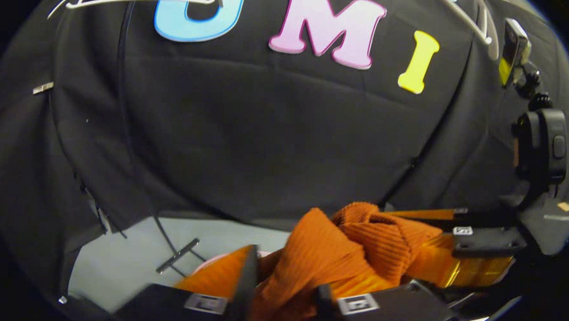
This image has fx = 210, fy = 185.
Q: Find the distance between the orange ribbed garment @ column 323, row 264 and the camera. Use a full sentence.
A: In camera coordinates, the orange ribbed garment @ column 323, row 264 has a depth of 9.1 cm.
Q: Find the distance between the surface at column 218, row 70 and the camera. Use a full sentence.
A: In camera coordinates, the surface at column 218, row 70 has a depth of 50.0 cm.
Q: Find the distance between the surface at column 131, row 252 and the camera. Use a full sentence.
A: In camera coordinates, the surface at column 131, row 252 has a depth of 77.4 cm.
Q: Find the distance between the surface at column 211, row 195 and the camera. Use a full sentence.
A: In camera coordinates, the surface at column 211, row 195 has a depth of 84.3 cm.
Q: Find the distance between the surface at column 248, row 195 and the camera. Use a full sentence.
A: In camera coordinates, the surface at column 248, row 195 has a depth of 85.3 cm.
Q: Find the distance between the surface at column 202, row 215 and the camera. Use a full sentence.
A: In camera coordinates, the surface at column 202, row 215 has a depth of 95.0 cm.
